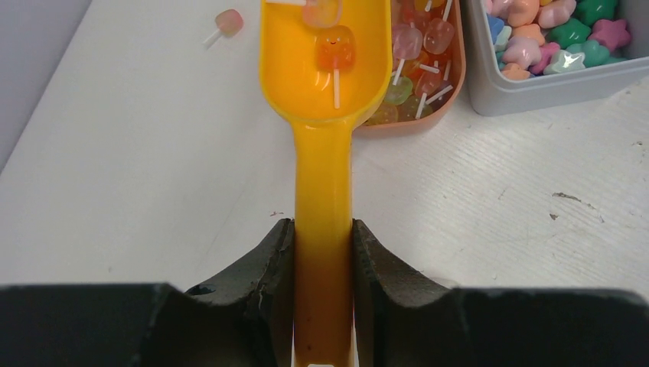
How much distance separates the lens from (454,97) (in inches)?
8.28

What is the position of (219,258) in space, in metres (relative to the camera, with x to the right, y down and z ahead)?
(-0.095, 0.063, 0.288)

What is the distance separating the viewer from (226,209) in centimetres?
29.0

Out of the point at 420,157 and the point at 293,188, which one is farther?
the point at 293,188

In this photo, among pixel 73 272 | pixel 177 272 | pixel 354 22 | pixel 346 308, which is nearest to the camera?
pixel 346 308

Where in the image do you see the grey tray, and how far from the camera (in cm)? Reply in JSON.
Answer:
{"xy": [551, 87], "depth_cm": 19.0}

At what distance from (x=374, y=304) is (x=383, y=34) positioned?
111 millimetres

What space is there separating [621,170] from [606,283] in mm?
76

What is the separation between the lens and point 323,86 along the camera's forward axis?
0.149 m

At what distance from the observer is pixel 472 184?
0.244 m

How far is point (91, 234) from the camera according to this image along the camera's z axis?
1.061ft

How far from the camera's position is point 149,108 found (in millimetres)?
316

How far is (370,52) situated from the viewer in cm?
14.2

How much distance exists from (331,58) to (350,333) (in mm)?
117

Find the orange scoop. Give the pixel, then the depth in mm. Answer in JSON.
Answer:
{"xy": [325, 69], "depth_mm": 152}

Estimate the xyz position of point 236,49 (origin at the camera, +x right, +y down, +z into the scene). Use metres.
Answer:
(-0.083, -0.123, 0.297)

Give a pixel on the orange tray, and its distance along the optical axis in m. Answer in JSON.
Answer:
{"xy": [413, 126], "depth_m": 0.224}

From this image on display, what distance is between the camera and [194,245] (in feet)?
0.968

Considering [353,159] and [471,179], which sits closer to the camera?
[471,179]

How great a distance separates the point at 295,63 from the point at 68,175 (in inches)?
12.45
